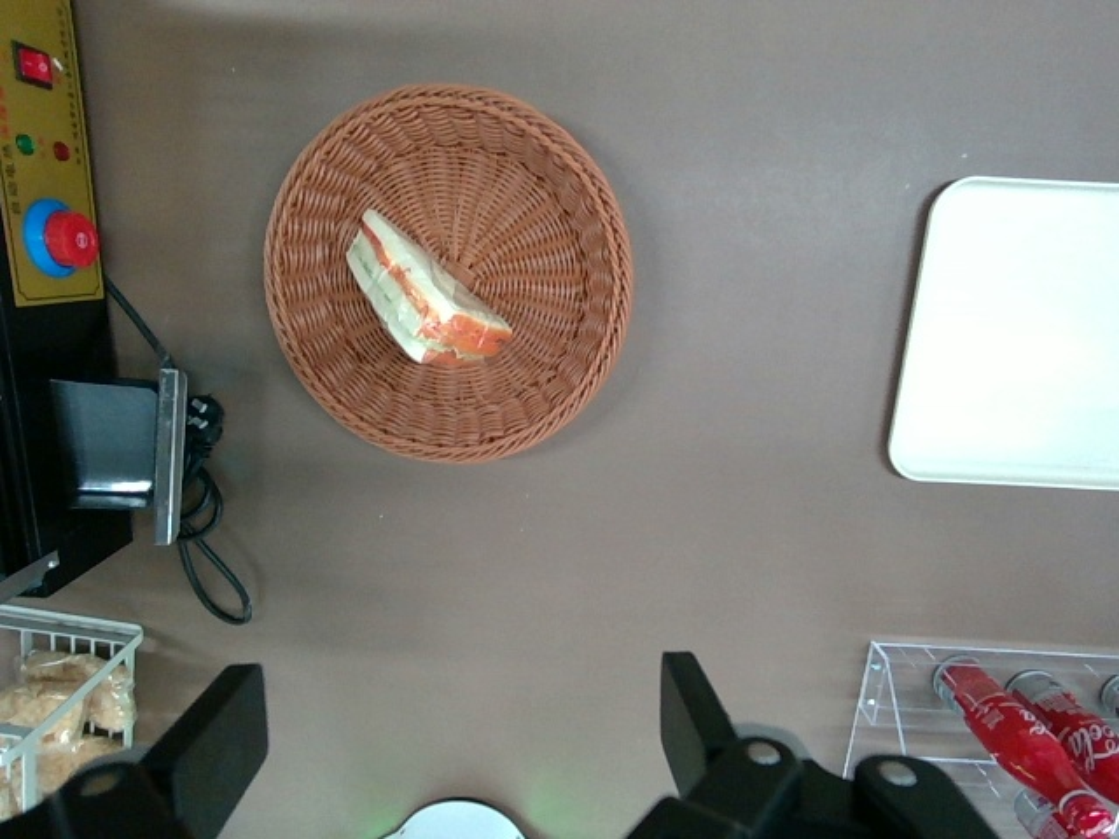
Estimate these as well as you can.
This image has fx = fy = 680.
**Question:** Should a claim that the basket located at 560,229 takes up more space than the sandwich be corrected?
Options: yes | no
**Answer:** no

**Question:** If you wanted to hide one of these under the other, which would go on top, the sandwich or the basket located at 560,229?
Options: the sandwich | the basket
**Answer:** the basket

